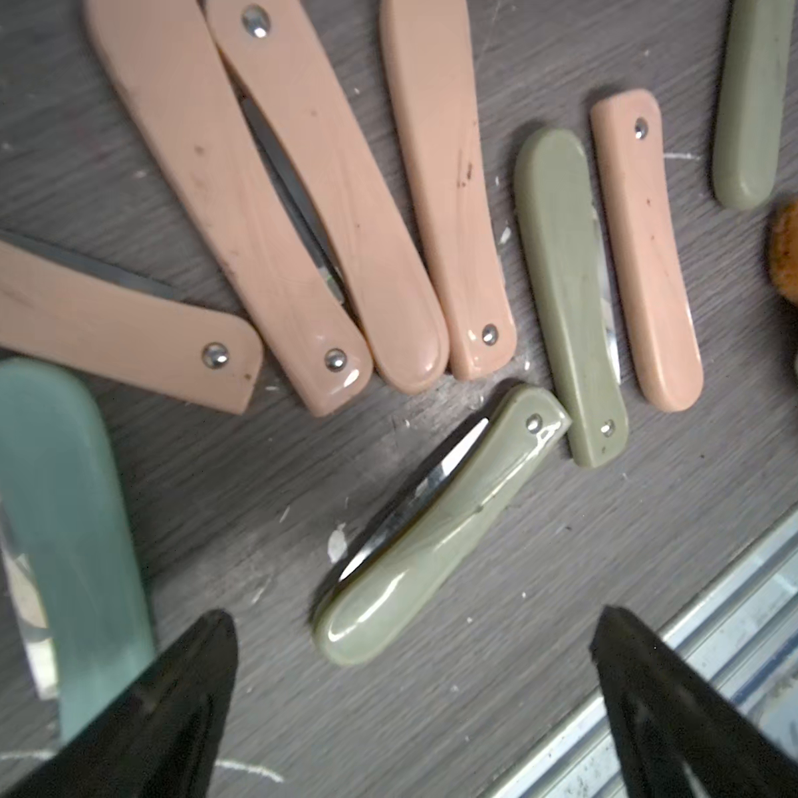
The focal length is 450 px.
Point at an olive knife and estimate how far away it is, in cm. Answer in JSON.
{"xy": [441, 526], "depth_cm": 13.4}
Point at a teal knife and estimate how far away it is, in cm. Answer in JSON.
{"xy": [54, 497], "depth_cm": 9.7}
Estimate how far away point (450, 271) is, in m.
0.121
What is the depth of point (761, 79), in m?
0.149
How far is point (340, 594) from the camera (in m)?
0.127
